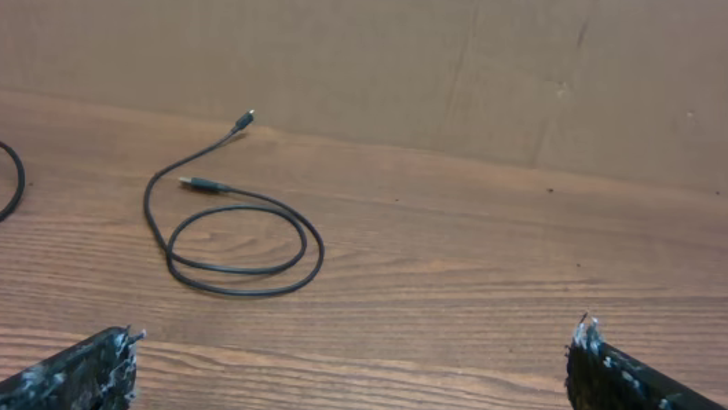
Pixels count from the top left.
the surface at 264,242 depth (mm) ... 393
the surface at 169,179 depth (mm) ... 453
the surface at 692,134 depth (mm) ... 642
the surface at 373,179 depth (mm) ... 531
